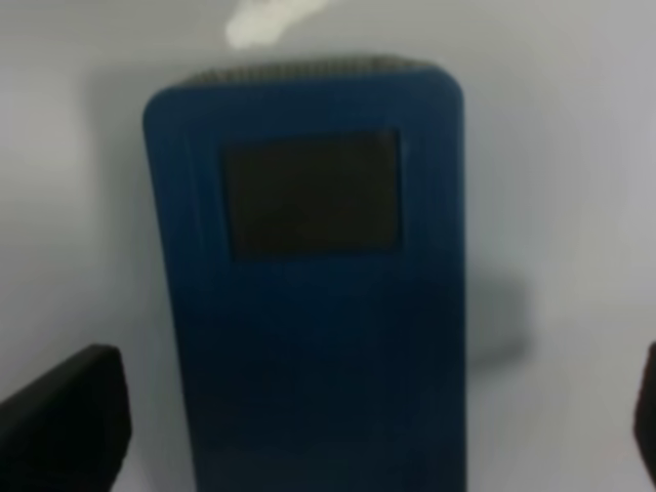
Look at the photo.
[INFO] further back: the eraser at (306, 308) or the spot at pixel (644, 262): spot at pixel (644, 262)
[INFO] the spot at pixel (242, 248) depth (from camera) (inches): 4.4
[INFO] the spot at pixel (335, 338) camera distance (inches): 4.6
